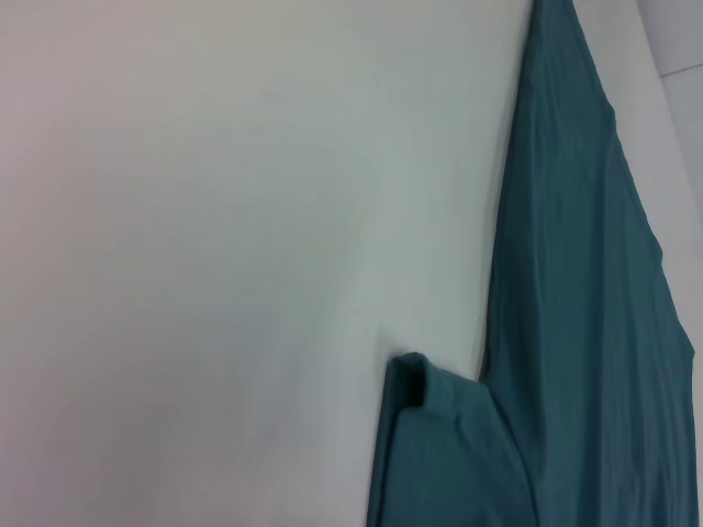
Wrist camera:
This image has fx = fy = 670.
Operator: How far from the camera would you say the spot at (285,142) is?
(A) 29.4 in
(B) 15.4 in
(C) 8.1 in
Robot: C
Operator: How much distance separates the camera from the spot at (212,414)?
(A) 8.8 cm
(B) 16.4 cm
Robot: B
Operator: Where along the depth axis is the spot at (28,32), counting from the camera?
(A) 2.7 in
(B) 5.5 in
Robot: B
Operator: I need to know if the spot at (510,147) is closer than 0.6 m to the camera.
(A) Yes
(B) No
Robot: A
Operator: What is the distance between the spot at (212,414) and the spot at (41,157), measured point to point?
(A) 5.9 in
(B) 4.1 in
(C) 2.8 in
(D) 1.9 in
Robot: C
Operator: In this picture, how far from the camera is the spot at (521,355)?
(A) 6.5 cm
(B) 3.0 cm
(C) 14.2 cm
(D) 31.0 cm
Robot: D
